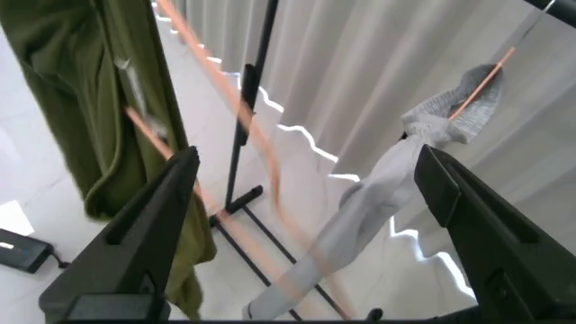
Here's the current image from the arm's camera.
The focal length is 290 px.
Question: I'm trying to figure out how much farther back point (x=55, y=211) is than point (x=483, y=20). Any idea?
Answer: roughly 0.24 m

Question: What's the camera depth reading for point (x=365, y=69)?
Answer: roughly 1.19 m

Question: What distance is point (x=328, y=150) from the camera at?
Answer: roughly 1.55 m

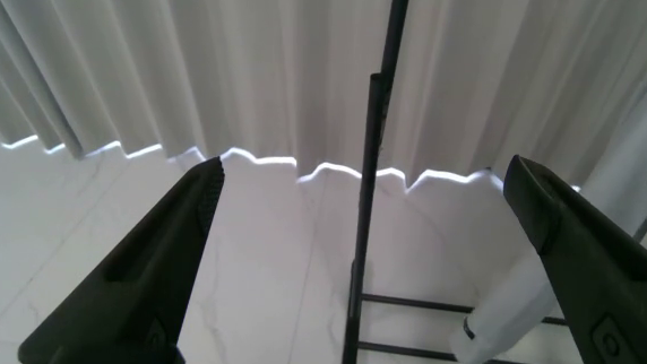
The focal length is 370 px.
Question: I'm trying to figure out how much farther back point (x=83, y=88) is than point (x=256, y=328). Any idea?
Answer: roughly 0.34 m

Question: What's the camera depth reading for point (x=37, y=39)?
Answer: roughly 1.22 m

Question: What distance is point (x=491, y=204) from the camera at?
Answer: roughly 1.38 m

